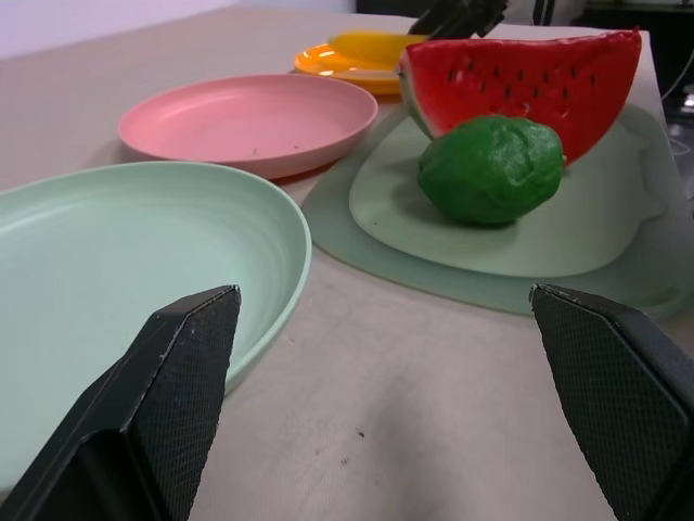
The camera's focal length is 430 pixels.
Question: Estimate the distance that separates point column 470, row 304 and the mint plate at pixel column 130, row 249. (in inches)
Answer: 6.7 inches

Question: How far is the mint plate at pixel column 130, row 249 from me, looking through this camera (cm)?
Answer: 21.8 centimetres

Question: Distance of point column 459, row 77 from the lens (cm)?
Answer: 26.5 centimetres

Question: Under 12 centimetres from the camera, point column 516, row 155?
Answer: no

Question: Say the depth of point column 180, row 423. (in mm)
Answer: 69 millimetres

